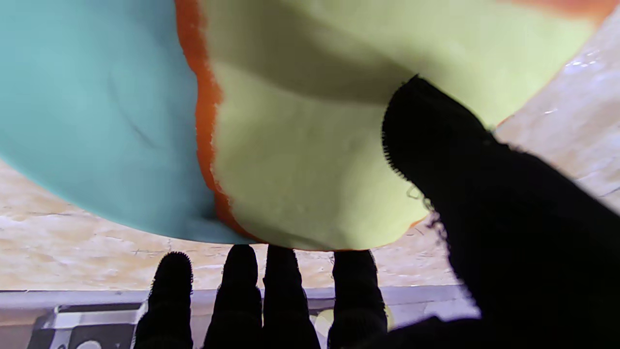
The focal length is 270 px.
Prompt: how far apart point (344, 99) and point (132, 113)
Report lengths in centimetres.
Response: Straight line: 8.0 centimetres.

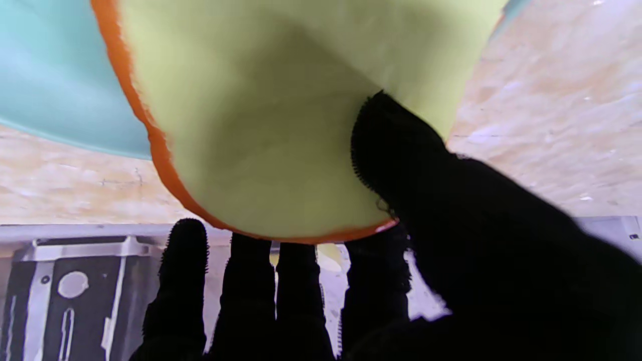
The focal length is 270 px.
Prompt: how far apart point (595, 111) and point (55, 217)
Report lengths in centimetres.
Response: Straight line: 41.9 centimetres.

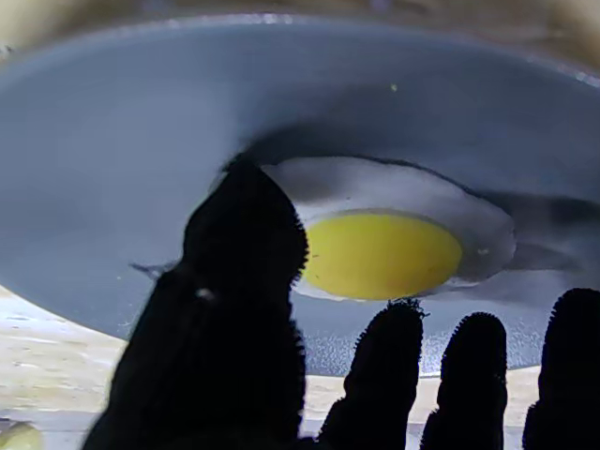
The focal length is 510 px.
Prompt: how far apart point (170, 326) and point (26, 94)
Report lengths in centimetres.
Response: Straight line: 4.3 centimetres.

